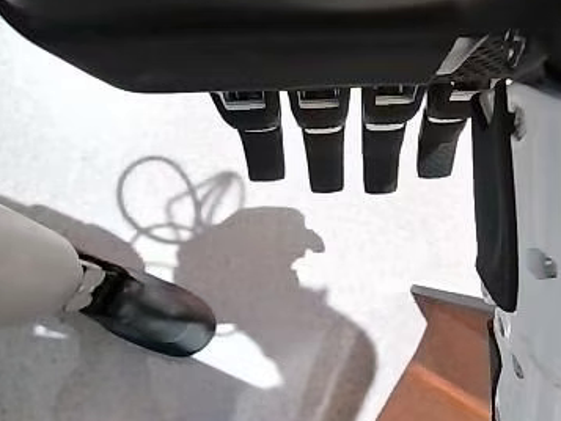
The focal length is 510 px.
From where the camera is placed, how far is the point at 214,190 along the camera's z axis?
0.510 metres

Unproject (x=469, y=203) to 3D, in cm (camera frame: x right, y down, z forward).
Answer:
(21.7, -0.8, 55.9)

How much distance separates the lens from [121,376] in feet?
1.548

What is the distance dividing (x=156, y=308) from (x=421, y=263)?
10.88 inches

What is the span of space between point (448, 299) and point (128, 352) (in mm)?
295

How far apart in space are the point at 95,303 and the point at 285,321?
17.2 centimetres

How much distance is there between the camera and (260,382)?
19.36 inches

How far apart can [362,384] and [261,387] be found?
0.337ft

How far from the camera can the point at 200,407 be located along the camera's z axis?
0.479 meters

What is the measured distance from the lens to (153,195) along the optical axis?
498mm

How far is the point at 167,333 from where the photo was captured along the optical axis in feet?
1.494

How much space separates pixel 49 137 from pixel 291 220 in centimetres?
23.0

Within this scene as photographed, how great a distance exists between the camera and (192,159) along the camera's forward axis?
51.0 cm

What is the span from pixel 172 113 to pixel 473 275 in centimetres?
36.5

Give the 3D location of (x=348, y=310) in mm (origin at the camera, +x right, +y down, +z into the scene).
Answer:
(71, 104, 518)

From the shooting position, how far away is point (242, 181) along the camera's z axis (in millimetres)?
516

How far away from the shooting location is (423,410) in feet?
1.690

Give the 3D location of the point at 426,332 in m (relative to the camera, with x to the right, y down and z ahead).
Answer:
(0.158, 0.133, 0.530)
